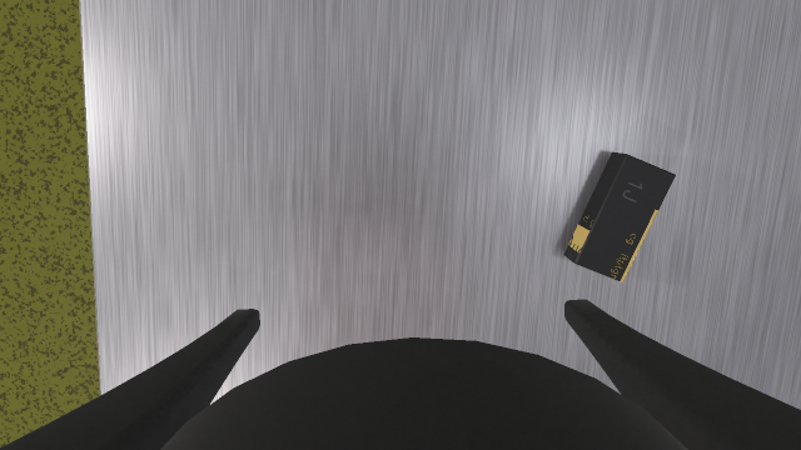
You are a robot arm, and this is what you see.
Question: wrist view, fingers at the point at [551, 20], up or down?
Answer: up

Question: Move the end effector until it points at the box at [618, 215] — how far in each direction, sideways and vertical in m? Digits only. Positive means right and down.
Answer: +0.118, -0.003

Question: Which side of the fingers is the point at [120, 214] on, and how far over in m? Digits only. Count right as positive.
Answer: -0.172

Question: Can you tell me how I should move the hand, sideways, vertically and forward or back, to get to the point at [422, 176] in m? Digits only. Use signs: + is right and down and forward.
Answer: +0.008, -0.023, +0.174

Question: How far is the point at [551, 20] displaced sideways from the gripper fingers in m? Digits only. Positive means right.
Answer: +0.080

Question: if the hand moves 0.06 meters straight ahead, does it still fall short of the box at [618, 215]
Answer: Yes.

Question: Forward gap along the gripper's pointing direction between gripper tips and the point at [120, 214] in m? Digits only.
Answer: 0.171

